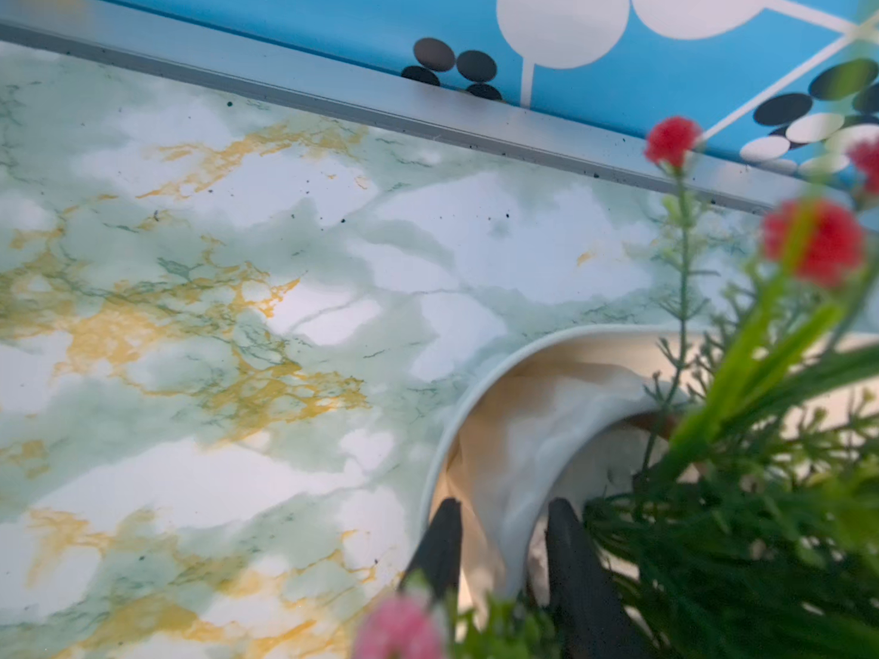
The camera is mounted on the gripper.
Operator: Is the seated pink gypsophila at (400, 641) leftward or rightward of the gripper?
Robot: Left.
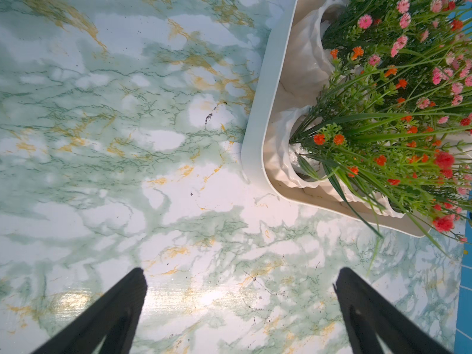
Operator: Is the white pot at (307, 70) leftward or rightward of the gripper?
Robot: Right.
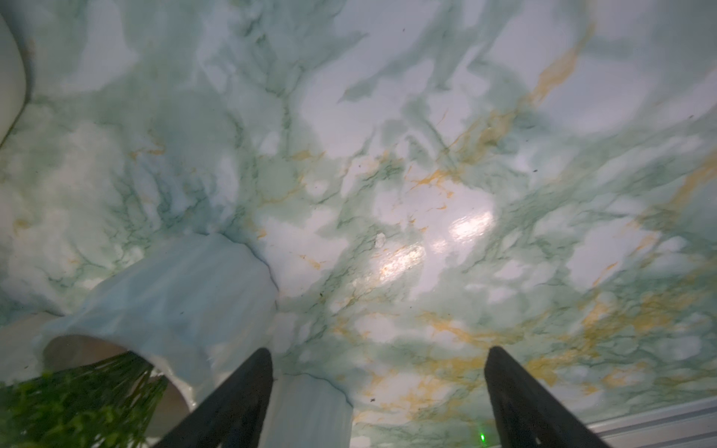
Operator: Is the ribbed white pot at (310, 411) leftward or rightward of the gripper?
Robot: Left.
